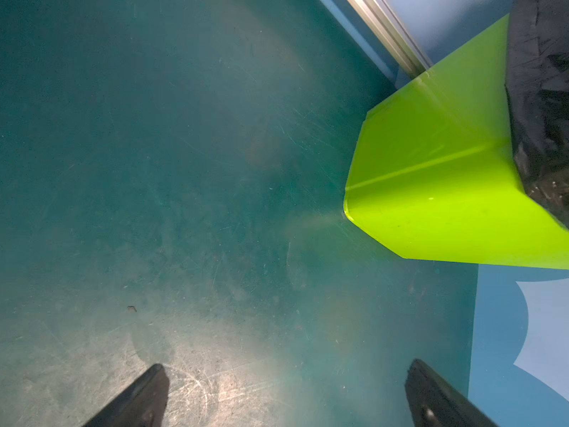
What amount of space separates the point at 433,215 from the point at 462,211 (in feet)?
0.108

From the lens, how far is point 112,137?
0.846 feet

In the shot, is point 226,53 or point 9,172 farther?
point 226,53

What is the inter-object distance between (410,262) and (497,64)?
0.360 metres

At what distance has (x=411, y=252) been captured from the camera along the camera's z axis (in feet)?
1.487

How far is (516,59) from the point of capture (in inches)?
9.53

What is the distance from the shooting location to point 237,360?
300 mm

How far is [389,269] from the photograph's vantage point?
1.588 ft

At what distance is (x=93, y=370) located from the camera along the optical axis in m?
0.225

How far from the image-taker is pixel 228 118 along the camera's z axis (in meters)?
0.330

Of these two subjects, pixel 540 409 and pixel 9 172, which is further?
pixel 540 409

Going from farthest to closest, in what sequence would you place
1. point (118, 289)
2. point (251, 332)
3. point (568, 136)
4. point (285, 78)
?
point (285, 78)
point (251, 332)
point (118, 289)
point (568, 136)

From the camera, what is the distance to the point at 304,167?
0.392m

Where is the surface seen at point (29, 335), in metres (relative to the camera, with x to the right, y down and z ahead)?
(-0.226, 0.100, 0.206)

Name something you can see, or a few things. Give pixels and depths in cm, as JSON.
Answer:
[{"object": "lime-green bin", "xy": [429, 166], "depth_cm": 29.9}]

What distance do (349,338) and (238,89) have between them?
41.1cm

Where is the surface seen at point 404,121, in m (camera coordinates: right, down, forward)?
(0.184, -0.129, 0.374)

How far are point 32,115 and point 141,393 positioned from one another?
0.277 metres
